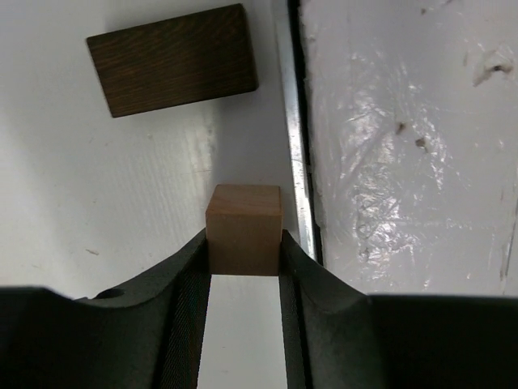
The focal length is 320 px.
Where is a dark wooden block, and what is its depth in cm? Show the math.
Pixel: (195, 57)
Endpoints: (98, 76), (251, 46)
Apparent size = sqrt((251 - 98)^2 + (76 - 46)^2) = 156 px
Real size ≈ 6.0 cm
Depth = focal length * real size / apparent size = 320 * 6.0 / 156 = 12.3 cm
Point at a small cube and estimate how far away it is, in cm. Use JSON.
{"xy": [244, 215], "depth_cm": 12.2}
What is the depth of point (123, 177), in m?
0.150
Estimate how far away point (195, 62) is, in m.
0.116
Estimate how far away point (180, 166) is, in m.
0.146
